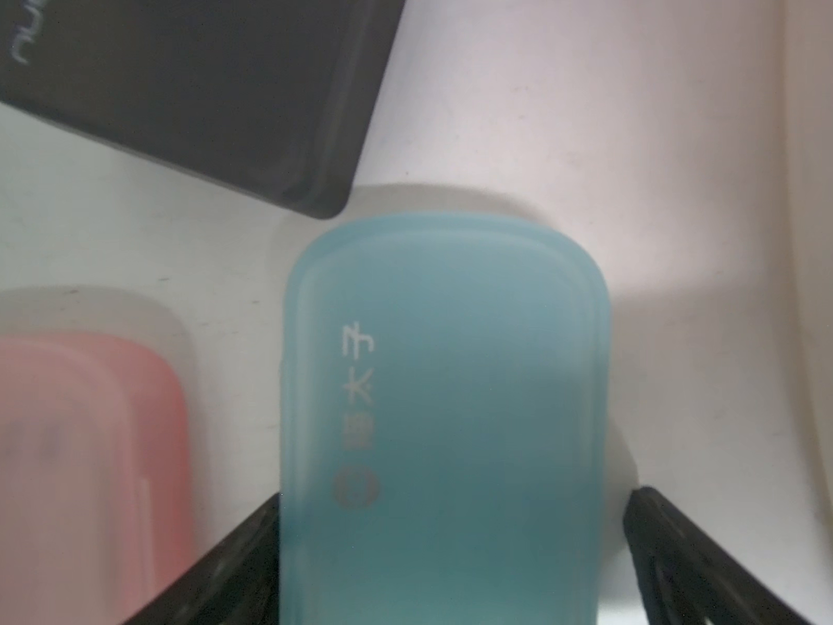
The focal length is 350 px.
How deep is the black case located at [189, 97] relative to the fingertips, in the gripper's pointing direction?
Depth-wise, along the approach, the black case located at [189, 97] lies in front of the fingers by 1.1 centimeters.
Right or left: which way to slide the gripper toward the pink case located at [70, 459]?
To grasp the pink case located at [70, 459], the jaws have to slide left.
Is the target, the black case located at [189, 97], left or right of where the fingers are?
Horizontally, the black case located at [189, 97] is offset from the gripper to the left.
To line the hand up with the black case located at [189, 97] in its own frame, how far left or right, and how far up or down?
To center the black case located at [189, 97] on the tool axis, the gripper moves 5.1 centimeters to the left and 9.1 centimeters up.
